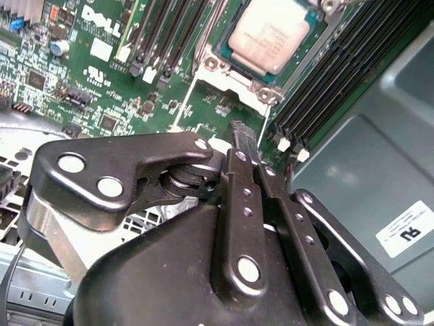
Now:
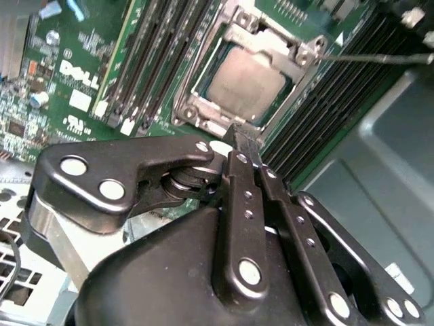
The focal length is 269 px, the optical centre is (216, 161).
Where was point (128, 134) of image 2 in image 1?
[150, 82]
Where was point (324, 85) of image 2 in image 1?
[348, 33]
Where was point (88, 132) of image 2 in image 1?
[108, 84]
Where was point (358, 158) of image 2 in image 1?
[380, 110]
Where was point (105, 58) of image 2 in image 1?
[128, 2]
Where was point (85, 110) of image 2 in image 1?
[106, 60]
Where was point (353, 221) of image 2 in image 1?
[375, 169]
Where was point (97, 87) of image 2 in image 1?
[119, 35]
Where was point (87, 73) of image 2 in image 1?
[108, 20]
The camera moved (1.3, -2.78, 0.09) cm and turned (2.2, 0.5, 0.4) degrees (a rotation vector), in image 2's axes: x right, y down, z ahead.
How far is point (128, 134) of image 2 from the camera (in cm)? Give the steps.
In image 1: (150, 82)
Lens distortion: small
Without the rotation = (150, 82) rotated by (-2.2, -0.5, -0.4) degrees = (148, 93)
Parallax in y = 93 - 134 = -41 px
Pixels from centre = 93 - 161 = -68 px
Depth = (focal length × move down - pixels from centre × move ahead) / parallax = (269 × (-2.78) - (-68) × 0.09) / (-41) = (-747.82 - (-6.12)) / (-41) = -741.7 / (-41) = 18.1 cm
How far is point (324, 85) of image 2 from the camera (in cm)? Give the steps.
In image 1: (348, 33)
Lens distortion: small
Without the rotation = (348, 33) rotated by (-2.2, -0.5, -0.4) degrees = (342, 45)
Parallax in y = 45 - 85 = -40 px
Pixels from centre = 45 - 161 = -116 px
Depth = (focal length × move down - pixels from centre × move ahead) / parallax = (269 × (-2.78) - (-116) × 0.09) / (-40) = (-747.82 - (-10.44)) / (-40) = -737.38 / (-40) = 18.4 cm
